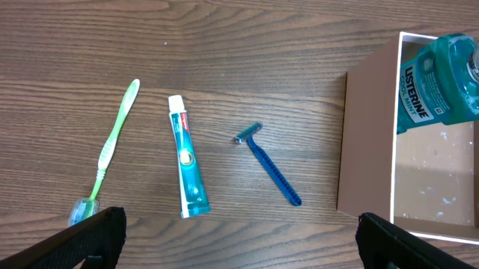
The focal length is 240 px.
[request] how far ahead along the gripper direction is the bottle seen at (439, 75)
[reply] 13.6 centimetres
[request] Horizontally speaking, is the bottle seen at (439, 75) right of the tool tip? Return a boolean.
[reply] true
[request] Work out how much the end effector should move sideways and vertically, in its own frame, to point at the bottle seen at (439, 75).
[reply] right by 17.0 centimetres / up by 2.8 centimetres
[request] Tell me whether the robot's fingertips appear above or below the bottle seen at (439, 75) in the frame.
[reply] below
